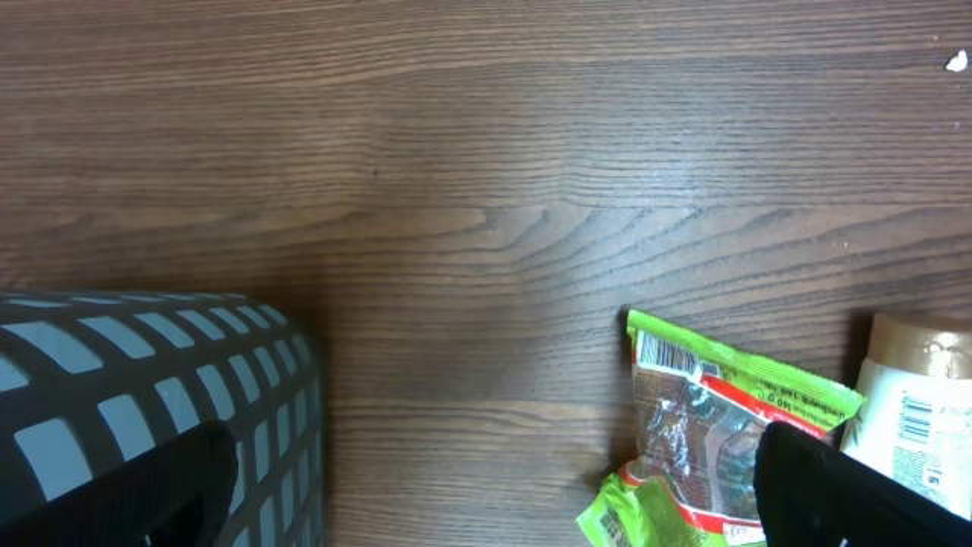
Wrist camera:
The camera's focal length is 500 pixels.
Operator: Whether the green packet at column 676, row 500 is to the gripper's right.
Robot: yes
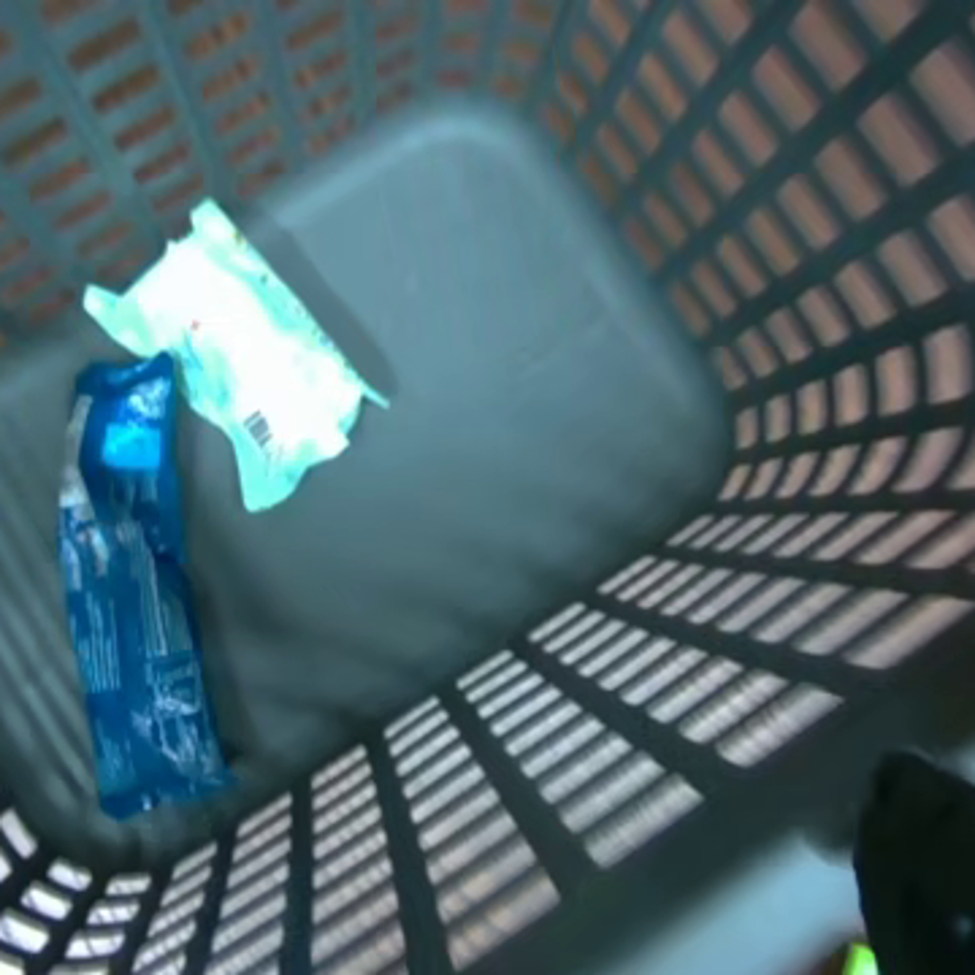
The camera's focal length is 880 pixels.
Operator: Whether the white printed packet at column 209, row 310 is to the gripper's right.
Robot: no
